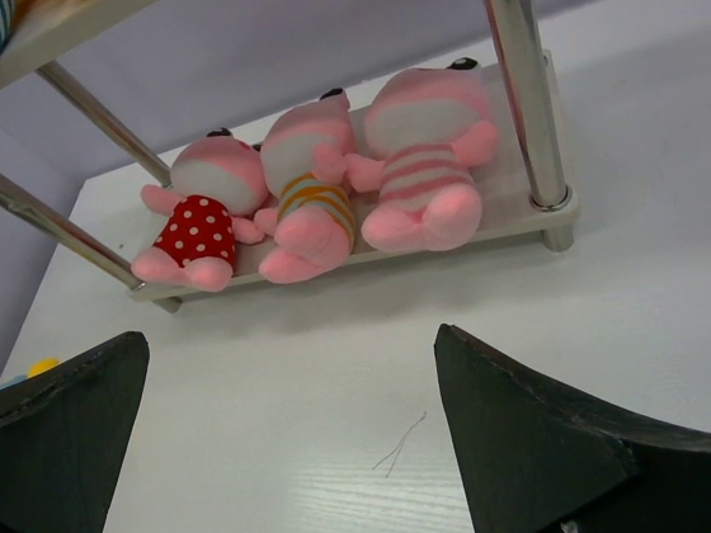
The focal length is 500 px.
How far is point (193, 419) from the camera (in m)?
0.55
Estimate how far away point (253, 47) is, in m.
0.68
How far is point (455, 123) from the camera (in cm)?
39.0
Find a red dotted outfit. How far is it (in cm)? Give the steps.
Position in the image: (198, 231)
Edges: (163, 229), (232, 233)
Span in pixels = √((232 − 163)² + (233 − 229)²) = 69 px
Real span ≈ 6.9 cm
Depth = focal length × real span / span in pixels = 500 × 6.9 / 69 = 50.0 cm
